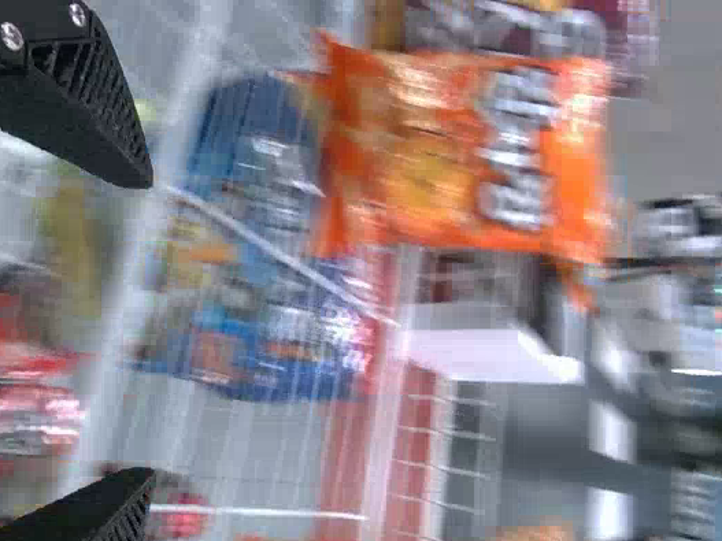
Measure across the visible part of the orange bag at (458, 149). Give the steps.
Actual size: about 21.8 cm
Opposite edges: (324, 146), (602, 154)
Size in pixels = sqrt((602 - 324)^2 + (154 - 146)^2) = 278 px
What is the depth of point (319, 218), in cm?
39.8
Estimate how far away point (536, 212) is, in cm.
40.4
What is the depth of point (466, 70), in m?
0.387
